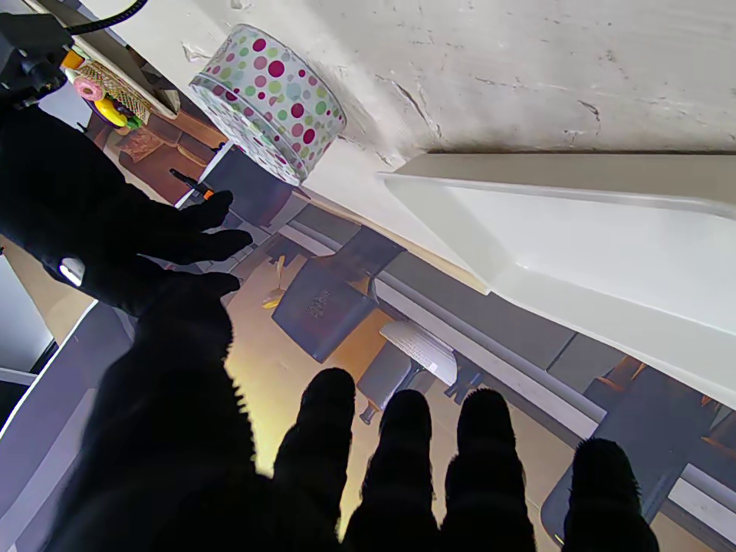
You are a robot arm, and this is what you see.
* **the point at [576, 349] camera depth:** 53 cm
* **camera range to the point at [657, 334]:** 32 cm
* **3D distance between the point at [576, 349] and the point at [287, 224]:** 62 cm
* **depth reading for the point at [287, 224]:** 91 cm
